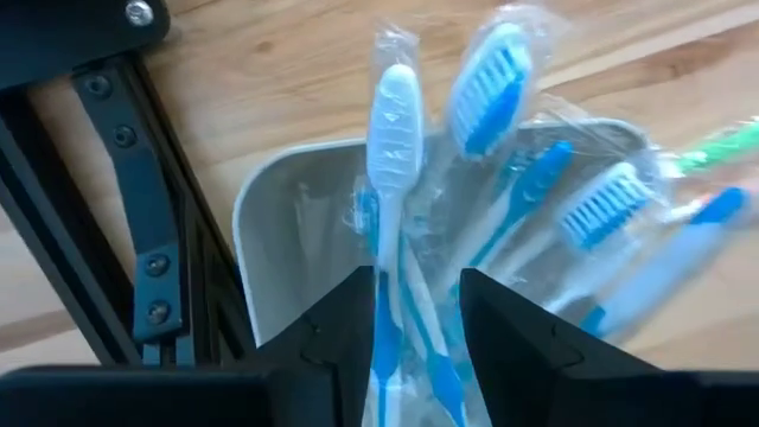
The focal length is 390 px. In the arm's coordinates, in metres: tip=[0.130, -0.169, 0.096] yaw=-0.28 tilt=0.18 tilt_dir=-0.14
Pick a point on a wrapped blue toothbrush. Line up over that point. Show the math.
Wrapped blue toothbrush: pixel (391, 132)
Going straight down, the gripper lands at: (367, 192)
Gap right in the picture: about -0.007 m (measured in the arm's xy plane; from this camera angle, the point appears right of the landing spot)
Gap up in the picture: about 0.043 m
Picture right, in the arm's axes = (cos(yaw), sin(yaw)) = (cos(-0.28), sin(-0.28)) = (0.961, -0.276)
Picture up, in the arm's axes = (-sin(yaw), cos(yaw)) = (0.276, 0.961)
Move = gap right * picture right + gap up * picture up = -0.007 * (0.961, -0.276) + 0.043 * (0.276, 0.961) = (0.005, 0.043) m
New position = tip + move = (0.130, -0.169) + (0.005, 0.043) = (0.135, -0.126) m
Length of the move = sqrt(0.005^2 + 0.043^2) = 0.043 m
Lined up before the move (within 0.02 m)? 0.043 >= 0.02, so no
